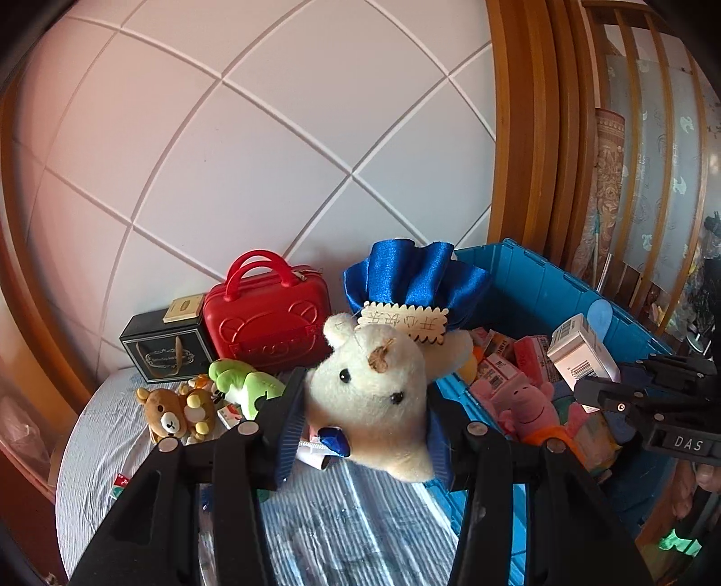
the spot at pixel (558,126) range from camera: 550 millimetres
point-to-point distance the spot at pixel (466,370)–the spot at pixel (369,298): 426 millimetres
shallower of the spot at pixel (464,455) and the spot at pixel (231,333): the spot at pixel (464,455)
